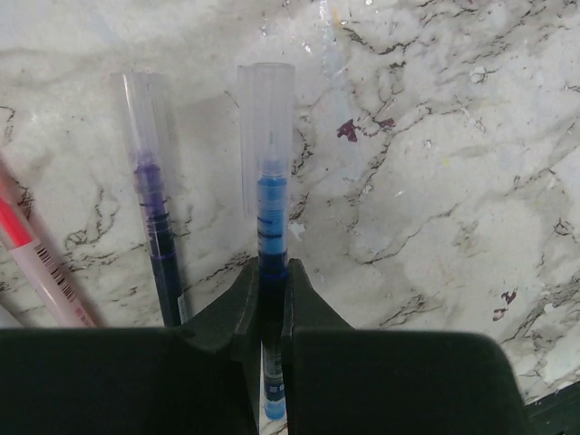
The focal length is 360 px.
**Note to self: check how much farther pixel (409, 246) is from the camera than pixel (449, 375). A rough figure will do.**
Around 14 centimeters deeper.

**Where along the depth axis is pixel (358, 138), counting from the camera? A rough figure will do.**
Its depth is about 15 centimeters.

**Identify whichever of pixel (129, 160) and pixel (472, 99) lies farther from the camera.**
That's pixel (472, 99).

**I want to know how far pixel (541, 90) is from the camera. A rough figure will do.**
Maybe 16 centimeters.

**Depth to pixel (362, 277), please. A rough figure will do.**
17 centimeters from the camera.

